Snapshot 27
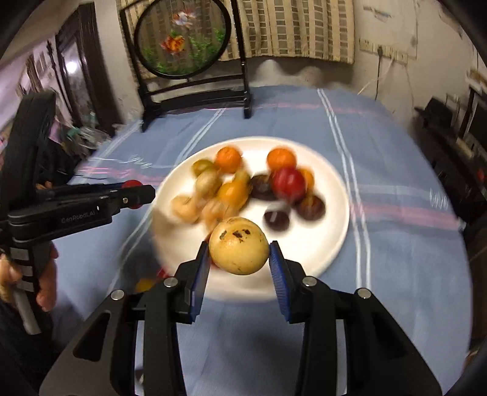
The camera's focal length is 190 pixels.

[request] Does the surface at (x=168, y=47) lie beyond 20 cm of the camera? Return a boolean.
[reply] true
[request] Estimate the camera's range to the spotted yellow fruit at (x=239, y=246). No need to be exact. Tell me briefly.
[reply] Roughly 10 cm.
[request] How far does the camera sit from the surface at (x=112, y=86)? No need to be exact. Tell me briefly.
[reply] Estimated at 113 cm.
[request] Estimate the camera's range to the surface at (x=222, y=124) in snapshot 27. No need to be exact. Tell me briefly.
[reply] 45 cm, roughly.
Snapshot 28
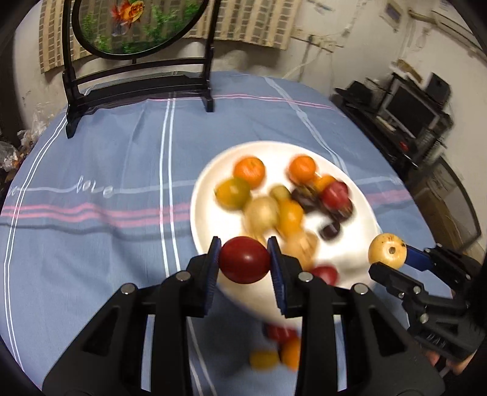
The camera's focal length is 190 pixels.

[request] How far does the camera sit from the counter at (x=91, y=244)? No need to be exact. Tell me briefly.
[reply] Estimated at 16 cm.
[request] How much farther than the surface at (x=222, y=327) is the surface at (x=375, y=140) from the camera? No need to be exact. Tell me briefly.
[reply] It's 70 cm deeper.
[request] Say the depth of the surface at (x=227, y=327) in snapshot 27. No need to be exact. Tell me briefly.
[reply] Somewhere near 15 cm.
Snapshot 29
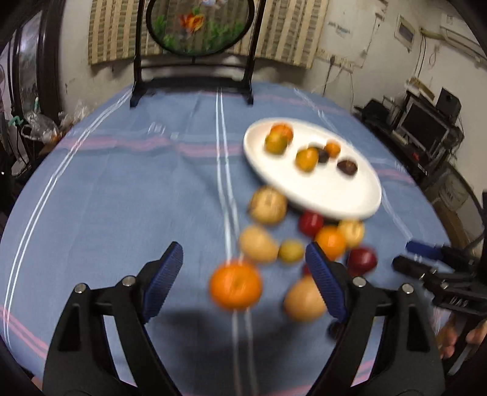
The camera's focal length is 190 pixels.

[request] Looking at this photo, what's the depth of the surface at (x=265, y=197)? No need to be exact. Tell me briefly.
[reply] 21 cm.
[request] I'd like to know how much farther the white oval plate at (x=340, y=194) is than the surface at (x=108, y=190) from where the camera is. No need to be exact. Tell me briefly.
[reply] My estimate is 7 cm.
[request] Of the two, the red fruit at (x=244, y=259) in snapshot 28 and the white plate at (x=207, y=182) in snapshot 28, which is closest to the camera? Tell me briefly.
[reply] The red fruit is closer to the camera.
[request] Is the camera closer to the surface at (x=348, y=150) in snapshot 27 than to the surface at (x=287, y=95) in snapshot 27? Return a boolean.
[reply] true
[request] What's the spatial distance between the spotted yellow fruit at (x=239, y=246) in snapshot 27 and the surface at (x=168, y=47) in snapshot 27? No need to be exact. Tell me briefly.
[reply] Close to 57 cm.
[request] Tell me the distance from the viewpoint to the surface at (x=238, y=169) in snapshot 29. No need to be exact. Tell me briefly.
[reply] I'd estimate 28 cm.
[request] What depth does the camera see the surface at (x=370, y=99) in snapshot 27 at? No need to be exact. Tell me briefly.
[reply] Around 46 cm.
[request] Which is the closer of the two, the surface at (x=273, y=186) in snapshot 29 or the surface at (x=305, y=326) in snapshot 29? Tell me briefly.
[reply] The surface at (x=305, y=326) in snapshot 29, by the look of it.
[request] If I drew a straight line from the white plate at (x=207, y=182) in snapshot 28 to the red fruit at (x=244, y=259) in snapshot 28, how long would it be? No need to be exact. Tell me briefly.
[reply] ~13 cm
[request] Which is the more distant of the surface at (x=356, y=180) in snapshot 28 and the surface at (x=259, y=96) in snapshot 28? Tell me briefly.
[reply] That's the surface at (x=259, y=96) in snapshot 28.
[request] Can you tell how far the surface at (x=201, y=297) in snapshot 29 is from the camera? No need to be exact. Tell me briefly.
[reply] Roughly 15 cm.
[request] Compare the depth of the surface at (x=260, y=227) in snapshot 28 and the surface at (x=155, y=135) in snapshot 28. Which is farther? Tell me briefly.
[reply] The more distant is the surface at (x=155, y=135) in snapshot 28.
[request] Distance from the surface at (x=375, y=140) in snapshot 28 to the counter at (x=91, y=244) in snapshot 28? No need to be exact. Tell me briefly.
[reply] Best guess: 122 cm.
